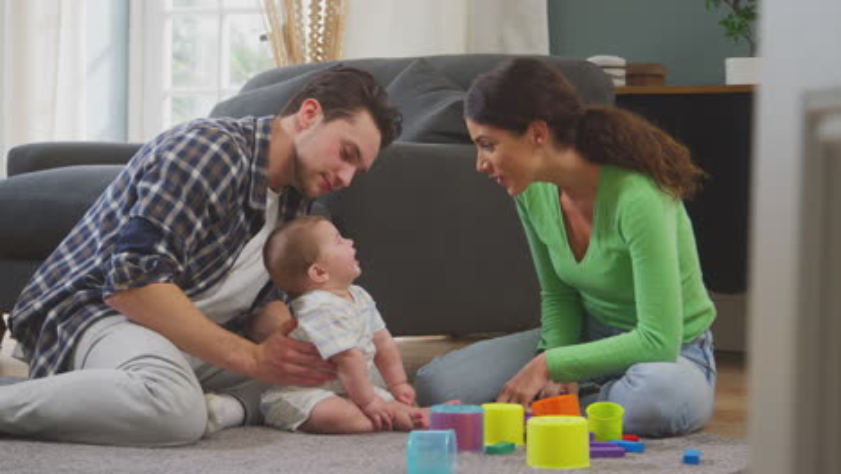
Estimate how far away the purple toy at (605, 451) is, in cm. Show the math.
Edges: (589, 450), (625, 450)
Actual span ~ 5.5 cm
Span in the image = 625 - 589 = 36 px
Focal length ~ 2030 px
Depth = focal length * actual span / span in the image = 2030 * 5.5 / 36 = 310.1 cm
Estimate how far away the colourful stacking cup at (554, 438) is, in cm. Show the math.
Edges: (525, 442), (589, 442)
Actual span ~ 9.2 cm
Span in the image = 589 - 525 = 64 px
Depth = focal length * actual span / span in the image = 2030 * 9.2 / 64 = 291.8 cm
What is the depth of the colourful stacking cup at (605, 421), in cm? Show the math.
Edges: (605, 401), (605, 441)
Actual span ~ 6.2 cm
Span in the image = 441 - 401 = 40 px
Depth = focal length * actual span / span in the image = 2030 * 6.2 / 40 = 314.6 cm
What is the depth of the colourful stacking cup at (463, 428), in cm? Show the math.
Edges: (428, 427), (483, 427)
Actual span ~ 8.3 cm
Span in the image = 483 - 428 = 55 px
Depth = focal length * actual span / span in the image = 2030 * 8.3 / 55 = 306.3 cm
